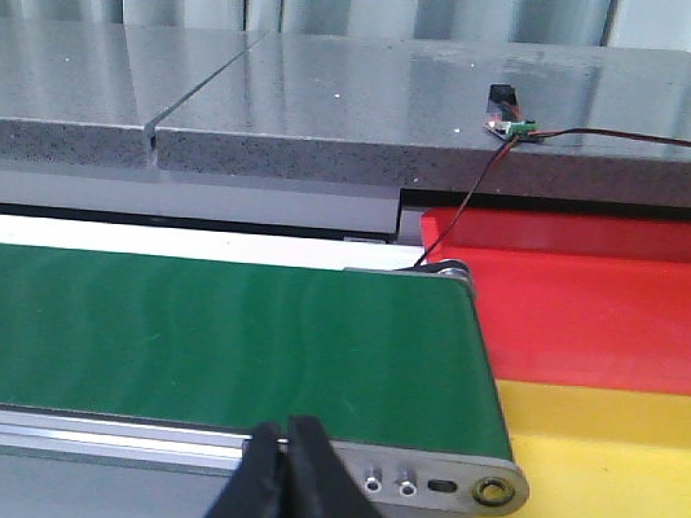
[INFO] depth to the yellow tray seen at (594, 517): 31.5cm
[INFO] depth to the red tray seen at (576, 303): 49.6cm
[INFO] sideways alignment to the red tray seen at (576, 303): right by 22.3cm
[INFO] the yellow tray seen at (594, 517) left-right relation to gripper: right
